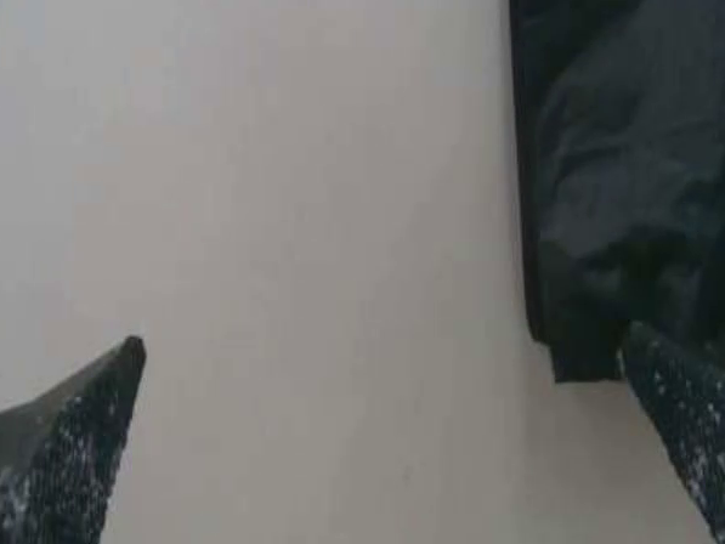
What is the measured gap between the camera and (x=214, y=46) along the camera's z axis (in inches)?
15.17

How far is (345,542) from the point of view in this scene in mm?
504

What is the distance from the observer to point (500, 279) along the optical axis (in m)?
0.46

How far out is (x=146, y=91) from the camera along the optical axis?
0.39m

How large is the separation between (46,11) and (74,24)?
0.02 m

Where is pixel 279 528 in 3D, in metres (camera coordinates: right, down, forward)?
(-0.070, 0.164, 0.496)

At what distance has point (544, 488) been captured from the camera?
0.51 m

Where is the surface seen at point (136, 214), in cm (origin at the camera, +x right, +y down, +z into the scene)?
(-15.8, -3.0, 40.7)

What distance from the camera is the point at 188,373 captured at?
0.44 metres

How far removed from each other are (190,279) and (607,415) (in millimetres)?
356

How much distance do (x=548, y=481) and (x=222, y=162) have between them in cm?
33.5

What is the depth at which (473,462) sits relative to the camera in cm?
49.7

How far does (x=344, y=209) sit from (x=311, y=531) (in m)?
0.22

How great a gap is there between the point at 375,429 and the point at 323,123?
0.632 feet

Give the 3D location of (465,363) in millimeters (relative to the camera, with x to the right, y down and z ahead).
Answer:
(81, 55, 474)

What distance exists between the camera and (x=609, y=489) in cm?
51.8

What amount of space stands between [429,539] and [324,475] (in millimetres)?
102

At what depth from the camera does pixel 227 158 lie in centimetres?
40.2
